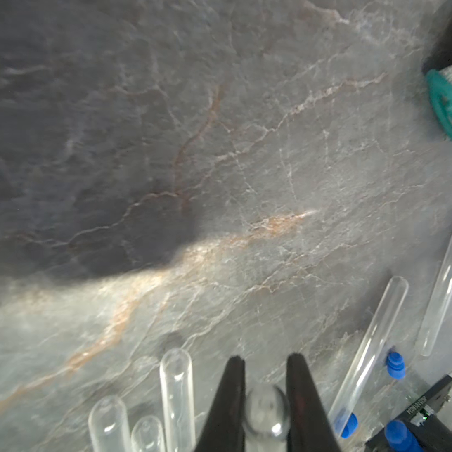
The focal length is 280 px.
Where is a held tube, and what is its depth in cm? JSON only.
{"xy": [266, 413], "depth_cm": 6.4}
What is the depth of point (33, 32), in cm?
6.8
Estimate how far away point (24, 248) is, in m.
0.083
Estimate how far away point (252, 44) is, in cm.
9.6
